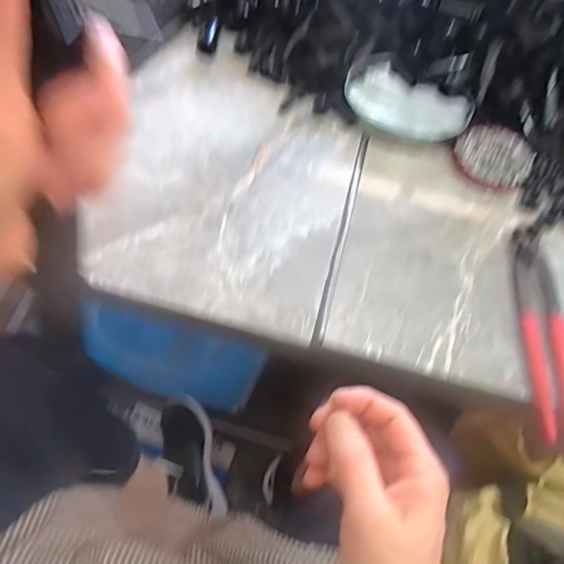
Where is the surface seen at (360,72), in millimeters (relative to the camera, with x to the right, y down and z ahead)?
(87, -232, 511)

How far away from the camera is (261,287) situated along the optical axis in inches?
16.04

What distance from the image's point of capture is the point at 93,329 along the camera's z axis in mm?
1125

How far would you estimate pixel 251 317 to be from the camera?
0.393 meters

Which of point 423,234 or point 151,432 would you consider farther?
point 151,432

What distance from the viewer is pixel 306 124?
1.639ft

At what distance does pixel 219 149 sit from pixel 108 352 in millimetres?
812

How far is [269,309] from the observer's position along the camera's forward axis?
1.306ft

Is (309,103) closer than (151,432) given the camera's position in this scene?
Yes

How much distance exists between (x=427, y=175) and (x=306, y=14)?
0.776ft

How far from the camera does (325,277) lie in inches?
16.38

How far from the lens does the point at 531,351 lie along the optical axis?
389 millimetres

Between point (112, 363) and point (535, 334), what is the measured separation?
975mm

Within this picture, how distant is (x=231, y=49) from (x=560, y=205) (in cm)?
39.8

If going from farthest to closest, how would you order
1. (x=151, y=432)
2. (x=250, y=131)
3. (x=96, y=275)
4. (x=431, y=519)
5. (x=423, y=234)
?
(x=151, y=432) > (x=250, y=131) > (x=423, y=234) > (x=96, y=275) > (x=431, y=519)

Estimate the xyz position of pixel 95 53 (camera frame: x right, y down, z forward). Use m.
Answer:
(-0.063, -0.078, 0.157)

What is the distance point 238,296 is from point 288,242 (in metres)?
0.073

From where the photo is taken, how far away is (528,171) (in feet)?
1.569

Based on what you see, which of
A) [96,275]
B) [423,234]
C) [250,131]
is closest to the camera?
[96,275]

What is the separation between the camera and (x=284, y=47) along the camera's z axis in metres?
0.527

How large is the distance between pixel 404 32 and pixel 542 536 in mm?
644

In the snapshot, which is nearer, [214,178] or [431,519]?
[431,519]

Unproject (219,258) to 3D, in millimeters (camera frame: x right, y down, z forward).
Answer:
(-56, -21, 415)
